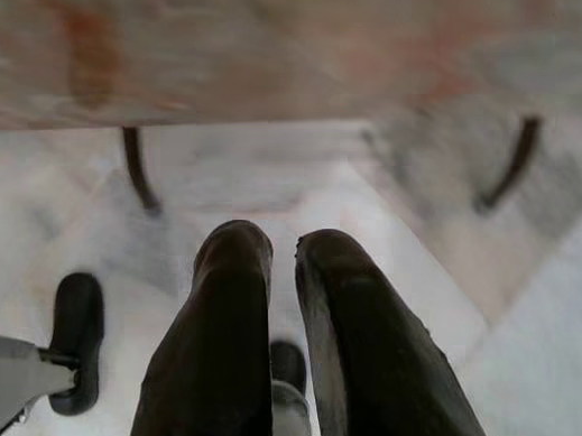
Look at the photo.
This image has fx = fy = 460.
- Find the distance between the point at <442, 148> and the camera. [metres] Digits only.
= 0.678
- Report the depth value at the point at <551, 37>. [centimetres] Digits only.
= 25.5
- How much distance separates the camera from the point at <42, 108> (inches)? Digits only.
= 13.2
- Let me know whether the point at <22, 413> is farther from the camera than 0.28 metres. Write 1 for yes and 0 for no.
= 1
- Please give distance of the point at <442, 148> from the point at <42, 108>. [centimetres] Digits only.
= 53.6
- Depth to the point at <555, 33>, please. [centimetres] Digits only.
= 25.1
